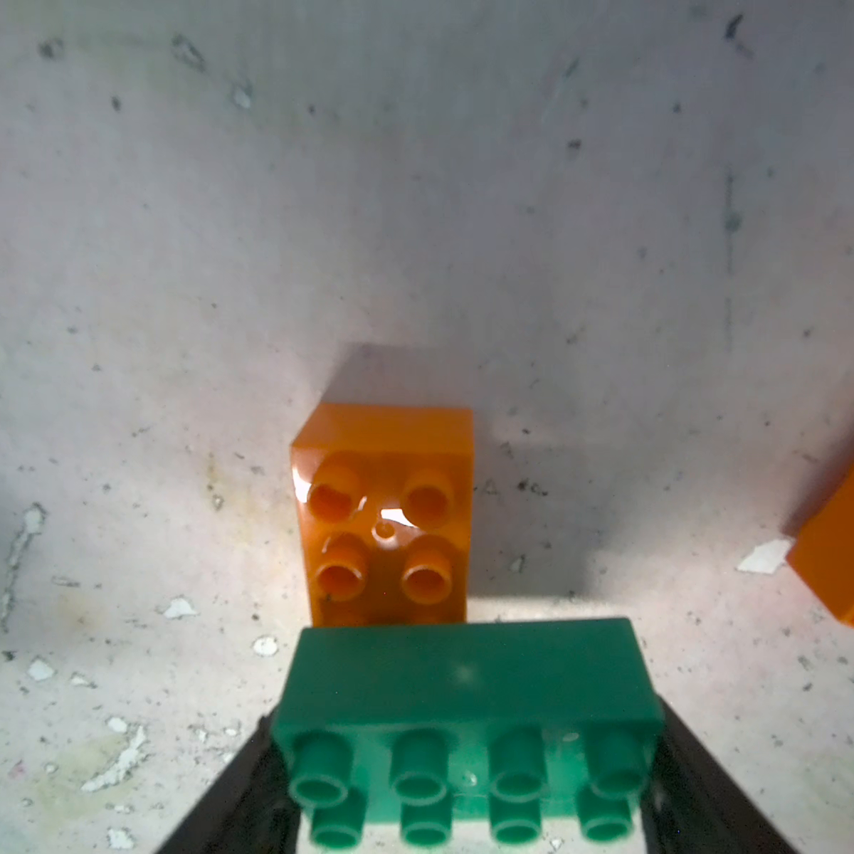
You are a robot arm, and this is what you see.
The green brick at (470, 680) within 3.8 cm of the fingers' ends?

yes

